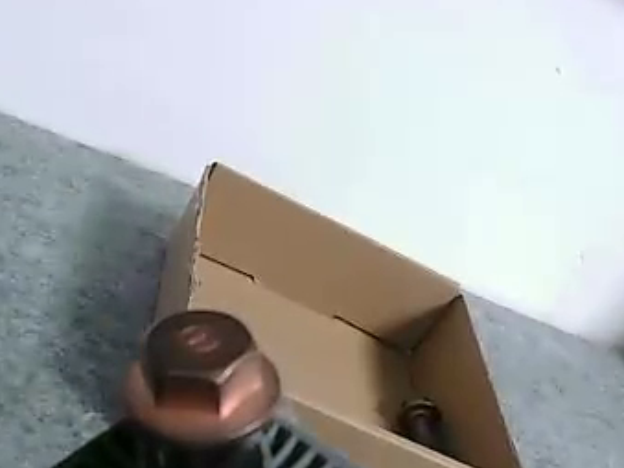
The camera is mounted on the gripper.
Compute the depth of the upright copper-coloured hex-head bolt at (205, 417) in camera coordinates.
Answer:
Its depth is about 4.2 inches.
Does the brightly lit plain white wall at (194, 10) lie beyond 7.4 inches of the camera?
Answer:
Yes
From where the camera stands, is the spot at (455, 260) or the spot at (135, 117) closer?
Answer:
Closer: the spot at (135, 117)
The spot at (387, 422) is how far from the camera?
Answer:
16.0 inches.
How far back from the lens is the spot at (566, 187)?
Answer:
Looks like 22.7 inches.
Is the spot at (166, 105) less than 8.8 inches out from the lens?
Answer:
No
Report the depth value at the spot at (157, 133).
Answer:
It's about 19.2 inches away.
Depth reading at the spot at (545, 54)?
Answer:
Approximately 20.4 inches.
